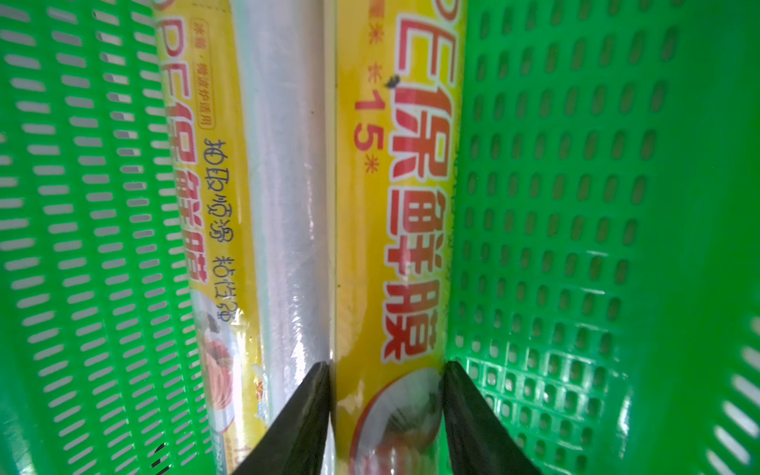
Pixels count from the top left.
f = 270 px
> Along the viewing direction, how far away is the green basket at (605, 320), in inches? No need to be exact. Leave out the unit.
3
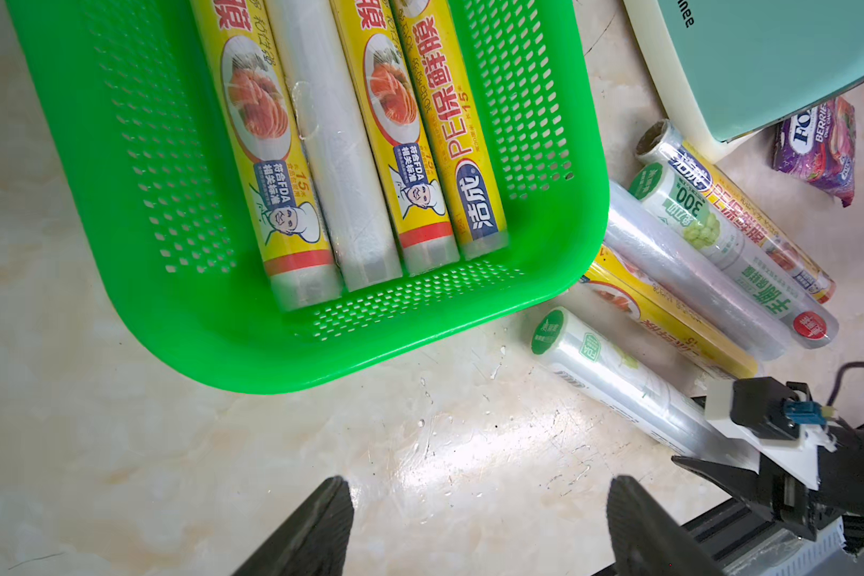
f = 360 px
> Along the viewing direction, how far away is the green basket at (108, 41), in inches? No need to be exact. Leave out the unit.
6
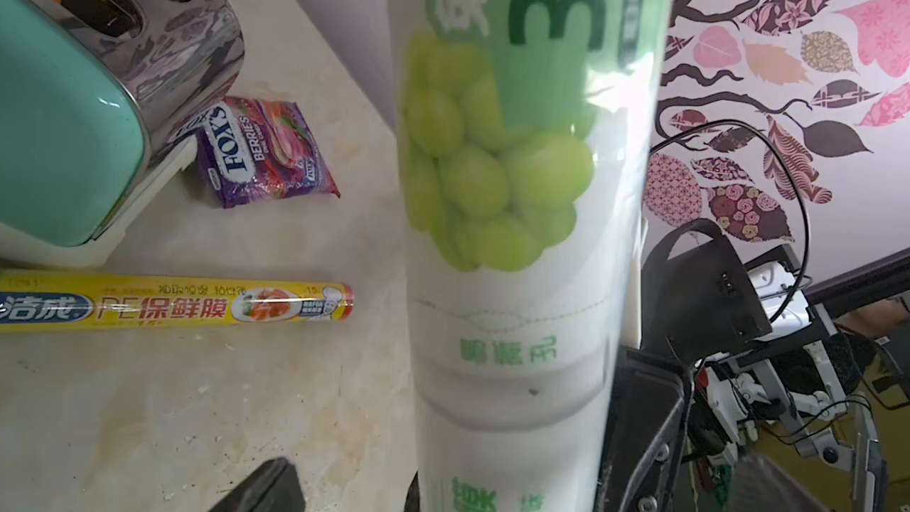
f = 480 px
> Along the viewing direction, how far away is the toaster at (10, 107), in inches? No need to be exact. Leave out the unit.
11
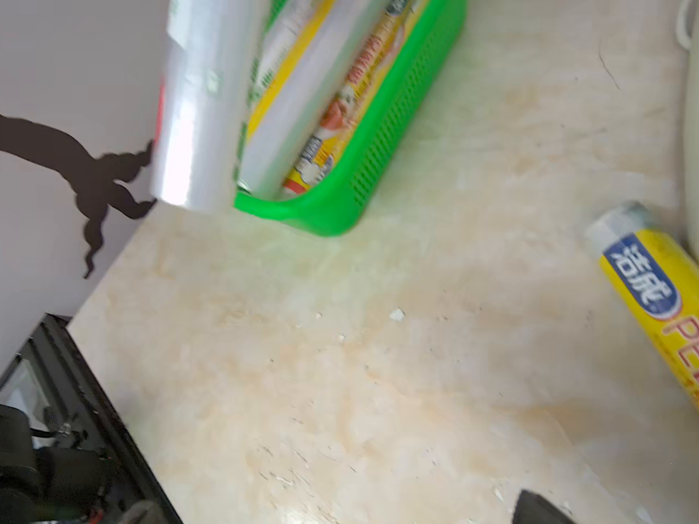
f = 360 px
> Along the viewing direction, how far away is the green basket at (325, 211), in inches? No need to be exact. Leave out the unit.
13
